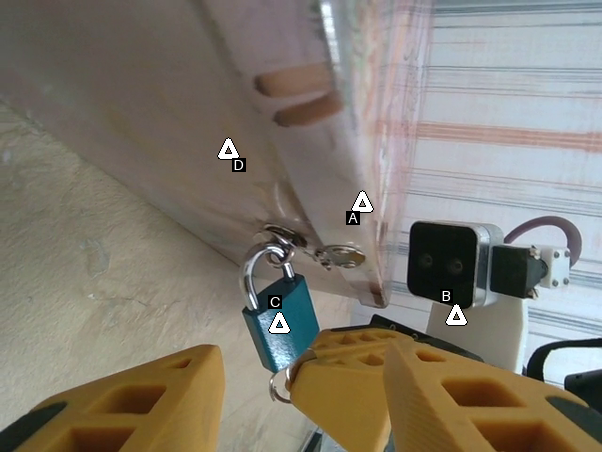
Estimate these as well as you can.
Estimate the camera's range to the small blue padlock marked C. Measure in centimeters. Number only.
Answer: 11.1
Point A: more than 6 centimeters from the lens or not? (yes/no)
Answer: yes
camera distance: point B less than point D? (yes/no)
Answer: no
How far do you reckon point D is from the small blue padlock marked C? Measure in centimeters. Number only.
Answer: 5.7
